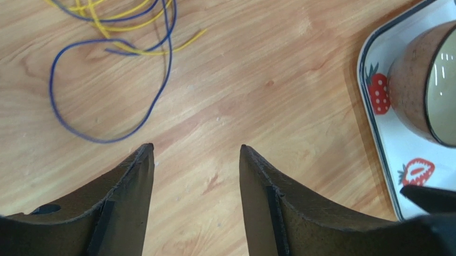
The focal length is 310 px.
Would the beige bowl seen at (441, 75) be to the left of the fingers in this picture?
Nope.
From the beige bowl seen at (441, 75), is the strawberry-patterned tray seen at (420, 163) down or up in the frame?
Down.
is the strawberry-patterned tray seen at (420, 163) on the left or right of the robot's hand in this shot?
Right.
